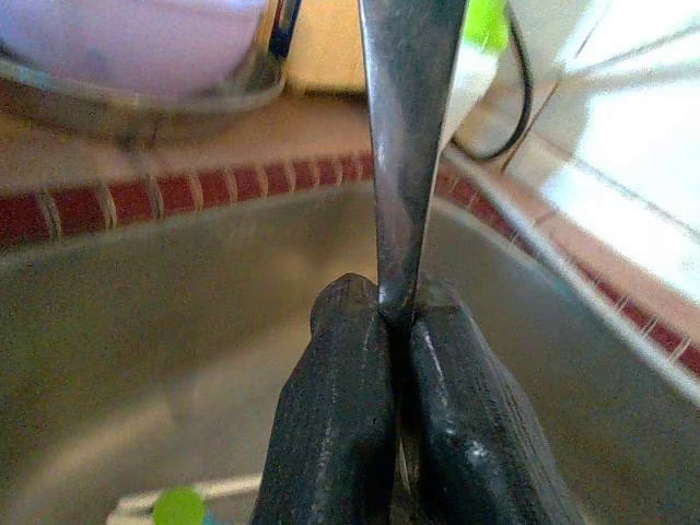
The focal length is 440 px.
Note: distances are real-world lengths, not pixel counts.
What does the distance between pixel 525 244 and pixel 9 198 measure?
265 millimetres

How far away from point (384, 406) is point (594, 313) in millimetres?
240

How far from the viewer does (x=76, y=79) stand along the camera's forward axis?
0.179m

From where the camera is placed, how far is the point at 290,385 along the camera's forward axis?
66mm

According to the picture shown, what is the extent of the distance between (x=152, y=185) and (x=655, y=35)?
1.032ft

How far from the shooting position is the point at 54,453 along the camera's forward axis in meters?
0.216

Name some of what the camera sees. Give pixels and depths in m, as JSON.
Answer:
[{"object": "metal spoon", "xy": [401, 131], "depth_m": 0.063}]

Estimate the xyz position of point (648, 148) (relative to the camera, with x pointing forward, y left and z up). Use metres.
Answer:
(0.297, -0.204, 0.074)

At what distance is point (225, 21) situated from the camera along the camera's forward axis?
7.53 inches

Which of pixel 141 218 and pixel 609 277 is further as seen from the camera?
pixel 609 277

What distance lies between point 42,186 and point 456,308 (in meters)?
0.157

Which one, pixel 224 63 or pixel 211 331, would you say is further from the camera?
pixel 211 331

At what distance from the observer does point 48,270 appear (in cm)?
15.7

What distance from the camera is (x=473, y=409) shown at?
58mm

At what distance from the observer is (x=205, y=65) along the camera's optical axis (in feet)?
0.649

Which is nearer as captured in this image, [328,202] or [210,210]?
[210,210]

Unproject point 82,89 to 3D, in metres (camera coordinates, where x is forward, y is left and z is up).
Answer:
(0.159, 0.097, 0.061)

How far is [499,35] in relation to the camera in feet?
0.842
